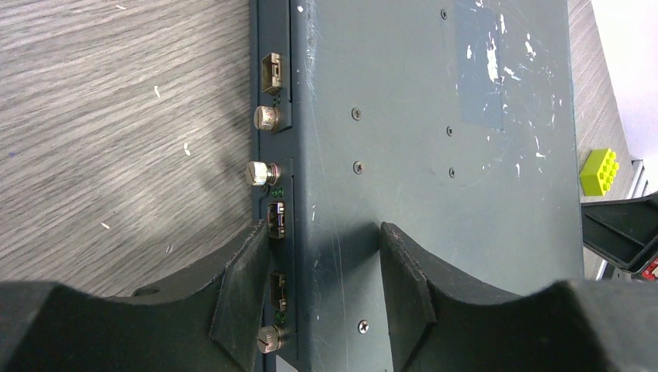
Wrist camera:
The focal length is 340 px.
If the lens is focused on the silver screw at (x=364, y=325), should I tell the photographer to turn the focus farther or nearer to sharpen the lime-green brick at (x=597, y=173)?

Farther.

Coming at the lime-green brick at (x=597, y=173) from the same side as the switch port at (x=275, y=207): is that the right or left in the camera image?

Left.

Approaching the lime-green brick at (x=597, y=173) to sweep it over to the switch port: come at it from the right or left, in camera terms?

Right.

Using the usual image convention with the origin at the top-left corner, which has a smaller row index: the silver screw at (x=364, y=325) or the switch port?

The switch port.

